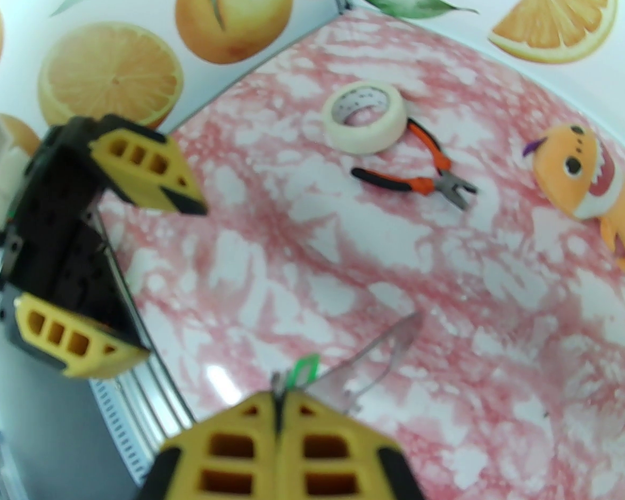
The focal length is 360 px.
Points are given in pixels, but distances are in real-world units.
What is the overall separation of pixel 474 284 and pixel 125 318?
454 mm

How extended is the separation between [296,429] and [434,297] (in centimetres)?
32.1

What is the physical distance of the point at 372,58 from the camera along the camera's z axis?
0.552 metres

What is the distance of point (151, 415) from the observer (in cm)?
38.1

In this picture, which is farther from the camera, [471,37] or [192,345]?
[471,37]

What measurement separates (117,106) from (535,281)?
73.8cm

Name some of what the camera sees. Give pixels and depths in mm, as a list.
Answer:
- pliers (414, 181): 406 mm

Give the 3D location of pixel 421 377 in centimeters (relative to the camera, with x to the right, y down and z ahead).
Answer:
(11.2, 12.9, 32.9)

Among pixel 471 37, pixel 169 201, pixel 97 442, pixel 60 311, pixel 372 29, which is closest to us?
pixel 60 311

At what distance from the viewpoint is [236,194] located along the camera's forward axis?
49.1 cm

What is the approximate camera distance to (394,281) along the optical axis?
0.381m

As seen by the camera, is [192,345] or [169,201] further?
[192,345]

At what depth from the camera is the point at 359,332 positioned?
14.47 inches

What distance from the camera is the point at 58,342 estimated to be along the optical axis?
4.76 inches

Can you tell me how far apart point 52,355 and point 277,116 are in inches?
19.75

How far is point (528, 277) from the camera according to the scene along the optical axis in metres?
0.338

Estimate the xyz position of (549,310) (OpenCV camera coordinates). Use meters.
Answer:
(0.262, 0.069, 0.316)

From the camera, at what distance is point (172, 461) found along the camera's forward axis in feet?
0.180
